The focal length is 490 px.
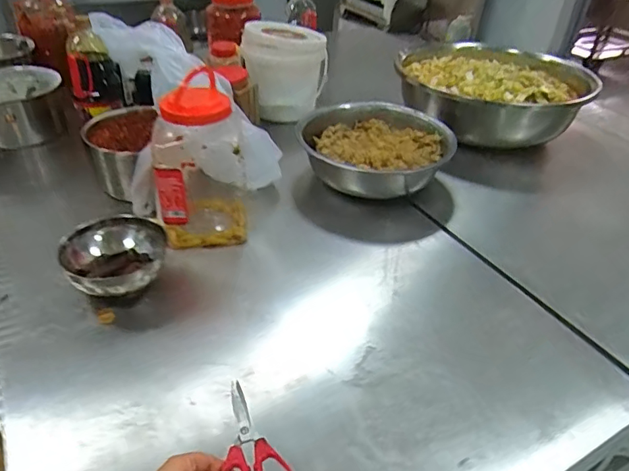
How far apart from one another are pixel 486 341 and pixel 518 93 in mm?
788

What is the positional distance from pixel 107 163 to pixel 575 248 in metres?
1.007

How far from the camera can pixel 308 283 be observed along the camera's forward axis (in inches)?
35.67

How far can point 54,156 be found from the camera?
1272 mm

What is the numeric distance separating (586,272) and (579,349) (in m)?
0.280

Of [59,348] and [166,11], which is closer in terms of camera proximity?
[59,348]

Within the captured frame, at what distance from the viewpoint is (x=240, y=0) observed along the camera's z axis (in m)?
1.399

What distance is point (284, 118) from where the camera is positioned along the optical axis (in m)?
1.331

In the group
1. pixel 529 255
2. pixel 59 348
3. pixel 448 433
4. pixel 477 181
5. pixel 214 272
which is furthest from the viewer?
pixel 477 181

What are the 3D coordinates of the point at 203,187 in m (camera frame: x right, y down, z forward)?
(-0.220, -0.095, 0.977)

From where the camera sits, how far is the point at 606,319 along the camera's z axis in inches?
32.37

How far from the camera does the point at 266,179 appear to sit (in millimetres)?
1072

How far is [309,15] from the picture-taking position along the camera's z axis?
148.8cm

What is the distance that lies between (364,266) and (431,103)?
639 mm

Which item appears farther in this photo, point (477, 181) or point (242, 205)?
point (477, 181)

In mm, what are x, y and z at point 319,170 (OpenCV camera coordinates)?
(11, -143, 1078)

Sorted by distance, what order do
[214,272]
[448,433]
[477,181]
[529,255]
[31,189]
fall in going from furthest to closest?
[31,189], [477,181], [529,255], [214,272], [448,433]

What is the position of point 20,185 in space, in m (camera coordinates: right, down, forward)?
(-0.806, -0.136, 1.347)

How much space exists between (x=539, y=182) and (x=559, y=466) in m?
0.811

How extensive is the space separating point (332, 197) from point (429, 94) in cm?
48.1

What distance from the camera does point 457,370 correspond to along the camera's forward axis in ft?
2.383

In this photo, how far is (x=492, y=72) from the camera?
1385 mm
